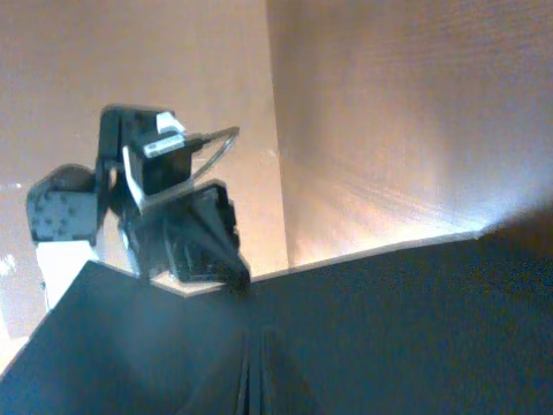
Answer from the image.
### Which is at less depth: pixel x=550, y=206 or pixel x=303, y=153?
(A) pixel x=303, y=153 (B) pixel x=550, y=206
B

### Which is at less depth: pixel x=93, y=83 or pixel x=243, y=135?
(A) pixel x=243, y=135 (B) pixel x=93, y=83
B

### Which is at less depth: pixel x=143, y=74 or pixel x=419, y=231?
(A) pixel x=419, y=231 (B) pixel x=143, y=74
A

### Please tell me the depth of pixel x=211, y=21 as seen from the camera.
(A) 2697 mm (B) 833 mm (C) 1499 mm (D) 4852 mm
B

